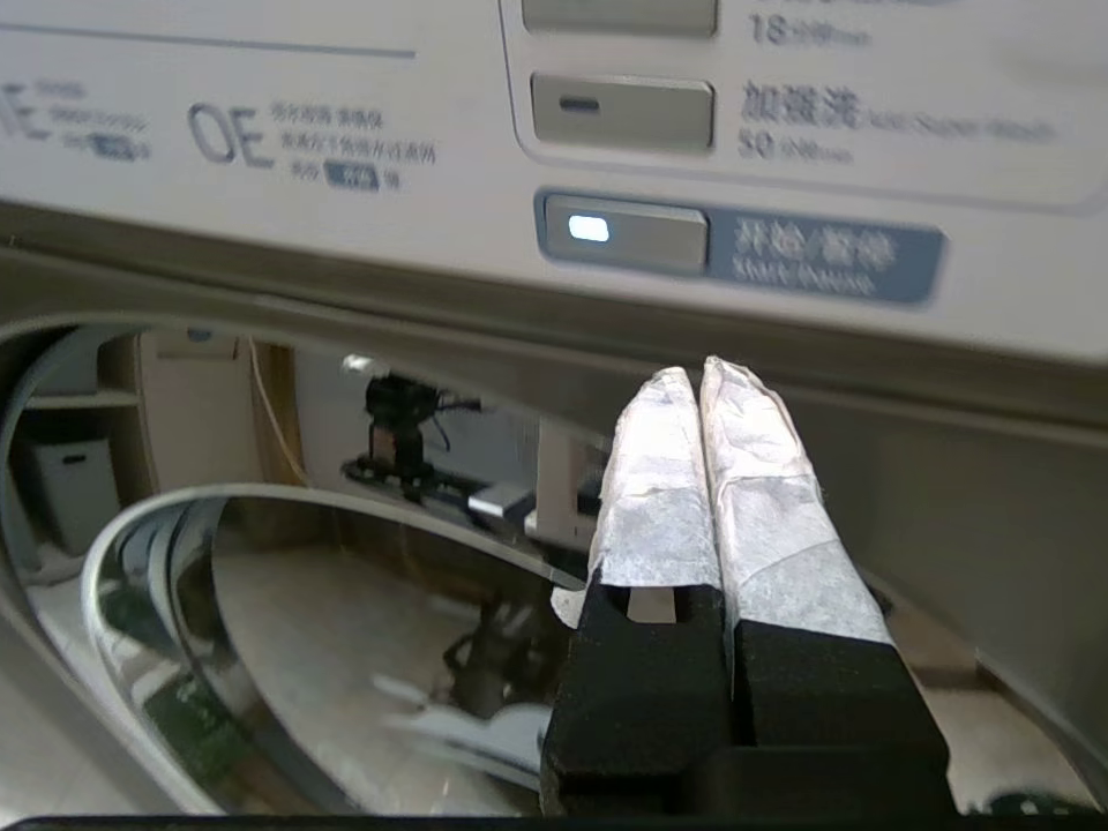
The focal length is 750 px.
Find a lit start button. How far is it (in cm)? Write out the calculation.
Position in the image: (623, 232)
Endpoints: (544, 225), (706, 245)
Apparent size = sqrt((706 - 544)**2 + (245 - 225)**2) = 163 px
Actual size ~ 3.0 cm
Depth = focal length * actual size / apparent size = 750 * 3.0 / 163 = 13.8 cm
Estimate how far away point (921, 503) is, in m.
0.149
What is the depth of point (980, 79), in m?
0.102
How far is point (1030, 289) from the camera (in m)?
0.119
